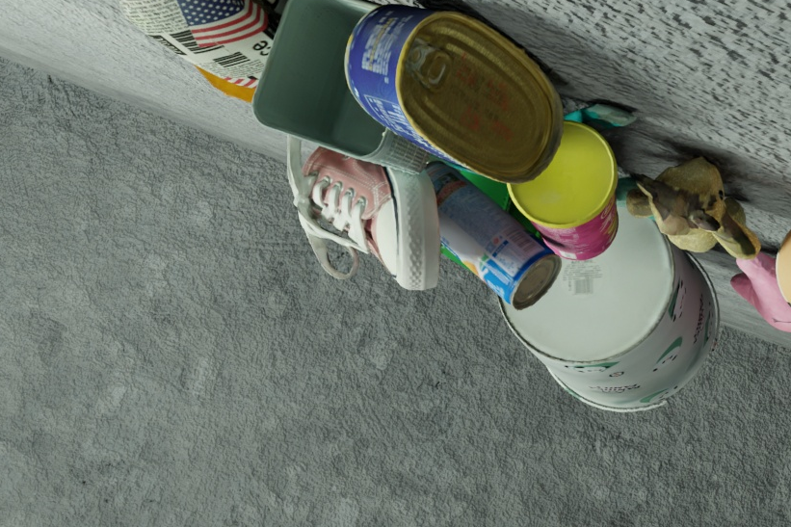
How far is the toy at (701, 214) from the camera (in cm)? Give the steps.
Opposite edges: (634, 174), (754, 257)
Physical span ≈ 10.7 cm
Apparent span = √((754 - 634)² + (257 - 174)²) = 146 px
Focal length ≈ 880 px
Distance from the camera = focal length · physical span / apparent span = 880 · 10.7 / 146 = 64.5 cm
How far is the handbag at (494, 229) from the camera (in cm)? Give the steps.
Opposite edges: (427, 170), (535, 264)
Physical span ≈ 13.3 cm
Apparent span = √((535 - 427)² + (264 - 170)²) = 143 px
Distance from the camera = focal length · physical span / apparent span = 880 · 13.3 / 143 = 81.8 cm
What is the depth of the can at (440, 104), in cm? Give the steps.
Opposite edges: (350, 35), (560, 140)
Physical span ≈ 13.5 cm
Apparent span = √((560 - 350)² + (140 - 35)²) = 235 px
Distance from the camera = focal length · physical span / apparent span = 880 · 13.5 / 235 = 50.6 cm
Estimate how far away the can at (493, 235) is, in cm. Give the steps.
Opposite edges: (425, 169), (556, 278)
Physical span ≈ 13.4 cm
Apparent span = √((556 - 425)² + (278 - 169)²) = 170 px
Distance from the camera = focal length · physical span / apparent span = 880 · 13.4 / 170 = 69.4 cm
